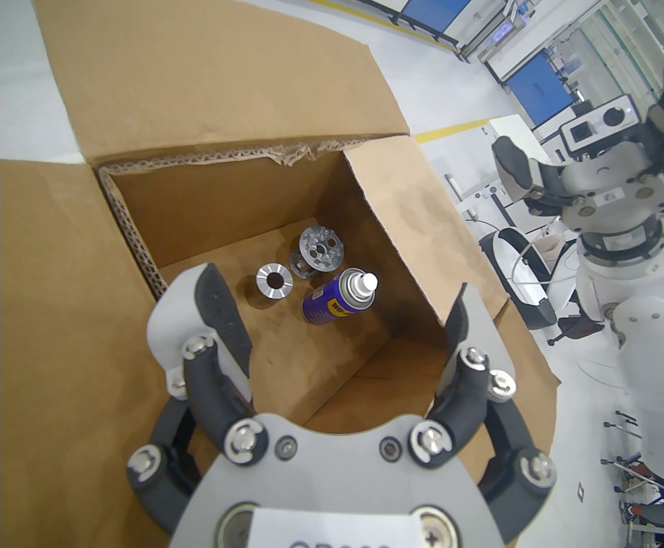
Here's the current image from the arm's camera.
the round metal spool at pixel [321, 248] width (real):
0.067 metres
the round metal spool at pixel [321, 248] depth estimate:
0.303 metres
the blue spray can at pixel [349, 293] depth from viewpoint:
0.238 metres
